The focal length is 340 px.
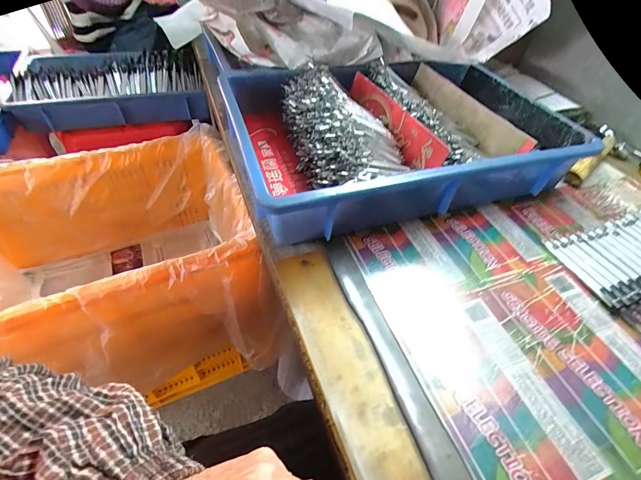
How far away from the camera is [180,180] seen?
2.455ft

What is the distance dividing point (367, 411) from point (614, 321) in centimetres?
26.7

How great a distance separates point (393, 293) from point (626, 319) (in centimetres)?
23.2

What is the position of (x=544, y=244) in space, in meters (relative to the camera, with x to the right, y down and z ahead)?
(0.261, 0.005, 0.392)

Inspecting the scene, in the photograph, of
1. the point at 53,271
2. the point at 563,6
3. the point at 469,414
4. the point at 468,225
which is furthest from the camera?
the point at 53,271

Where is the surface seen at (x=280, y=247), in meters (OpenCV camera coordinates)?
(-0.044, 0.008, 0.368)

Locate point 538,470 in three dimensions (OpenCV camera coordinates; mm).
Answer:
(156, 165, 241)

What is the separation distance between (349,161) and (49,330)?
468 mm

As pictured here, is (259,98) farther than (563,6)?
No

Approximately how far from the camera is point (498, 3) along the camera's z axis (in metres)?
0.462

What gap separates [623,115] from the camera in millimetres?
551

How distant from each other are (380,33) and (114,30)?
1007 mm

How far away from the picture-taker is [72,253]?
0.754 metres

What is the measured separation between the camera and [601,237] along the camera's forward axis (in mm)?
404

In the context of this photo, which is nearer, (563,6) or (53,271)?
(563,6)

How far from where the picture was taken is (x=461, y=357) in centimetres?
29.4

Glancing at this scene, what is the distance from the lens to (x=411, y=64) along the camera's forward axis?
532 mm

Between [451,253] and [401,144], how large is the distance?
6.10 inches

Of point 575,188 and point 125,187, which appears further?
point 125,187

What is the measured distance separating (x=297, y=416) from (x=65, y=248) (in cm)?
62.5

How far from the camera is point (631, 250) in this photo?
39.0 cm

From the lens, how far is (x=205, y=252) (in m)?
0.501

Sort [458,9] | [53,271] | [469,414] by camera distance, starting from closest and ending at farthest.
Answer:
[469,414], [458,9], [53,271]
